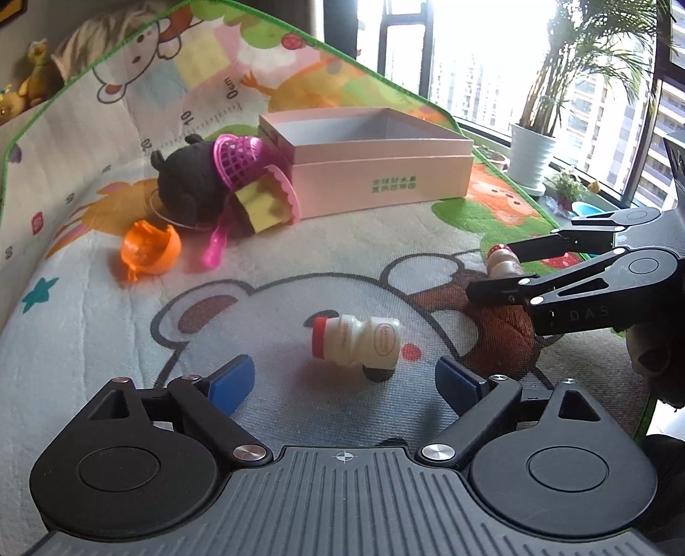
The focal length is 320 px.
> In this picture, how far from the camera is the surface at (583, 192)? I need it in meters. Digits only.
1.466
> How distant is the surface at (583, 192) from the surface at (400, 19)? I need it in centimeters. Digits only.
239.8
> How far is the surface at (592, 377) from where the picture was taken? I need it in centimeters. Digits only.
15.2
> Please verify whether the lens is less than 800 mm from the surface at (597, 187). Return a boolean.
false
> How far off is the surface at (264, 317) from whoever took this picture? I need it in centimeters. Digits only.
19.2
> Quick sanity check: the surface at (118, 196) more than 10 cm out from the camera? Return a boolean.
true
